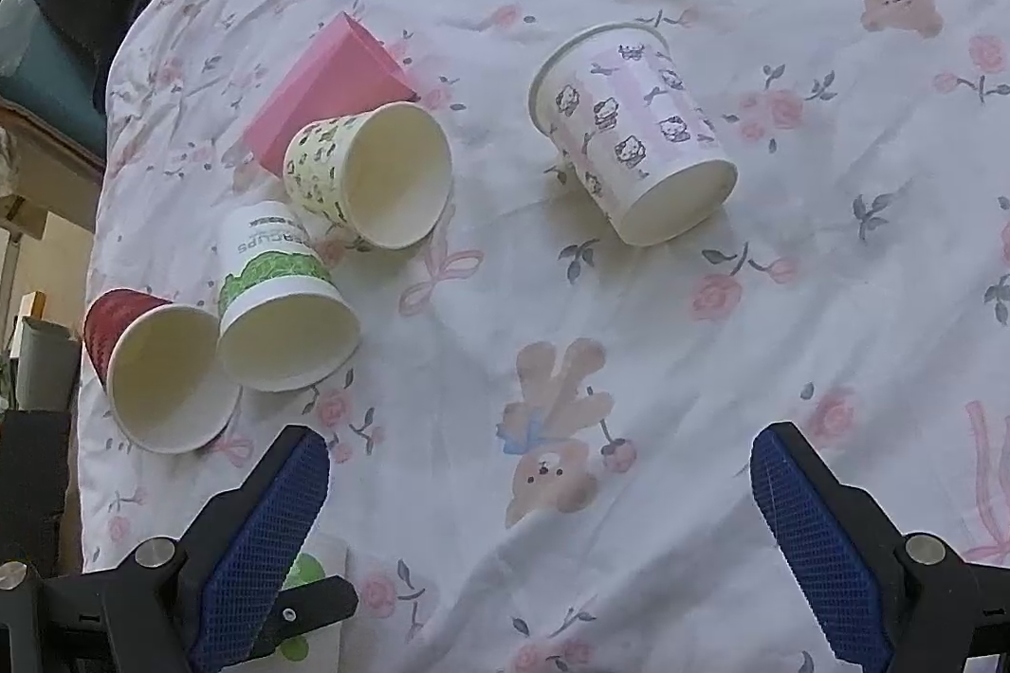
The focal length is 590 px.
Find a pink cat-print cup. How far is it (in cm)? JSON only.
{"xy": [612, 101], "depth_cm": 21.0}
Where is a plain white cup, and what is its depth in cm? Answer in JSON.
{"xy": [285, 323], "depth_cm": 25.2}
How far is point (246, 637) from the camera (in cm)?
7.1
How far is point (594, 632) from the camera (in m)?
0.176
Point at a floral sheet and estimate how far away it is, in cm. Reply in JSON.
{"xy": [1007, 221], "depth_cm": 17.2}
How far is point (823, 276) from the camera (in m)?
0.208
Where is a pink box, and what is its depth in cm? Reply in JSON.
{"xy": [343, 76], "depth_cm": 30.0}
